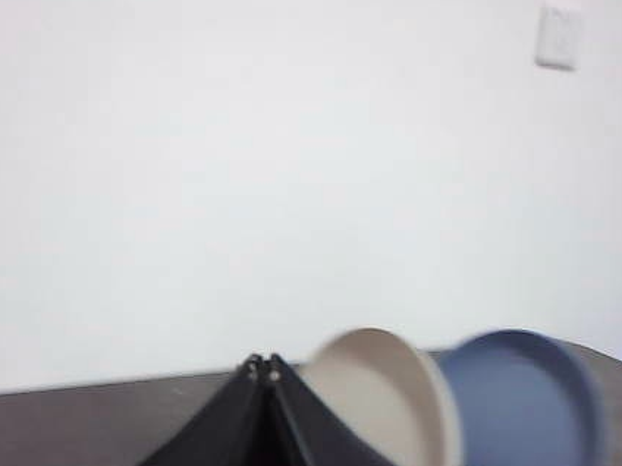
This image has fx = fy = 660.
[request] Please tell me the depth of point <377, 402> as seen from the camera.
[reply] 536 millimetres.
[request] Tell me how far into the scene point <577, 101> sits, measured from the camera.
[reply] 1100 millimetres.
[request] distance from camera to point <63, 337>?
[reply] 788 millimetres.
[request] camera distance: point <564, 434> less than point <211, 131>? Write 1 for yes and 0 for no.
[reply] 1
